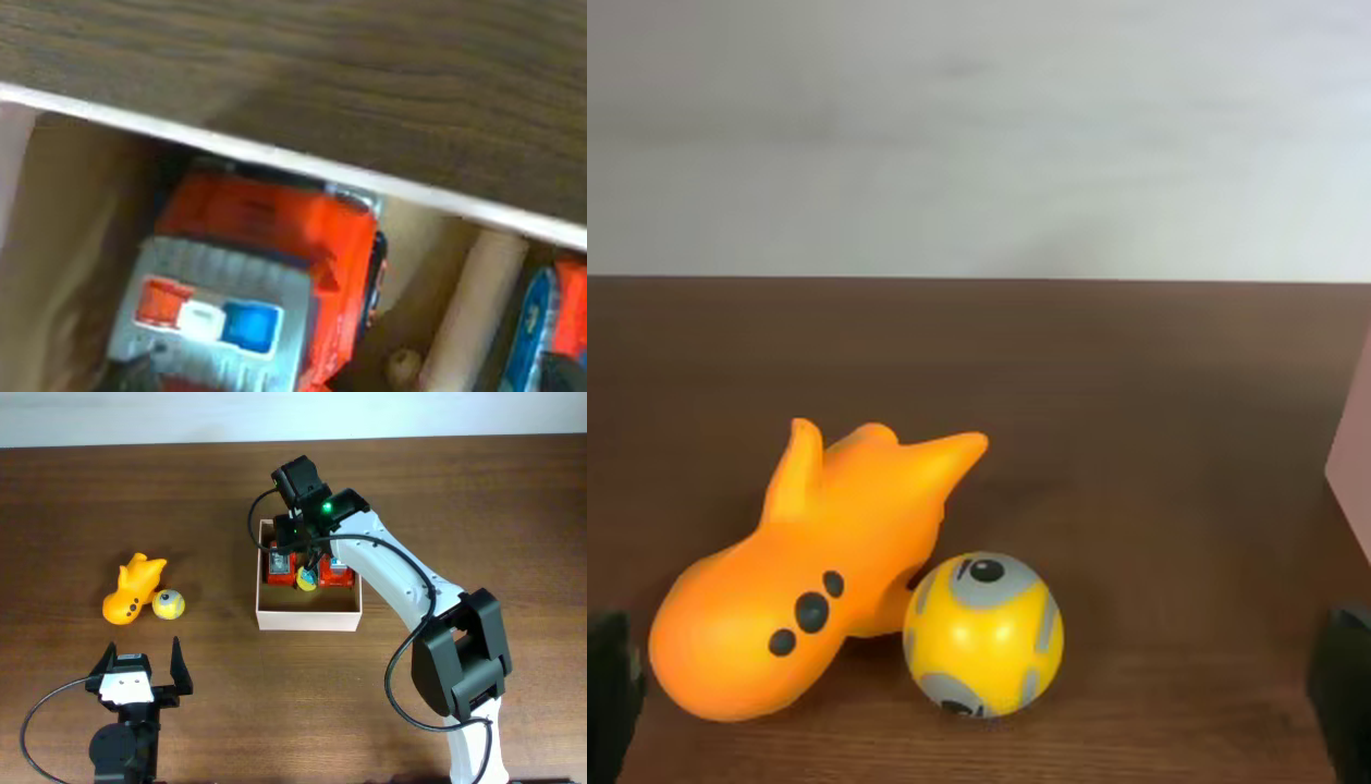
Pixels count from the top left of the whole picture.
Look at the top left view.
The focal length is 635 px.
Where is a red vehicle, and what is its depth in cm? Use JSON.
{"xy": [245, 306], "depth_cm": 13.1}
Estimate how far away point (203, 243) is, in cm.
14.0
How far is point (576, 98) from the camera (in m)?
0.191
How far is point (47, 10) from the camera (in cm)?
21.3
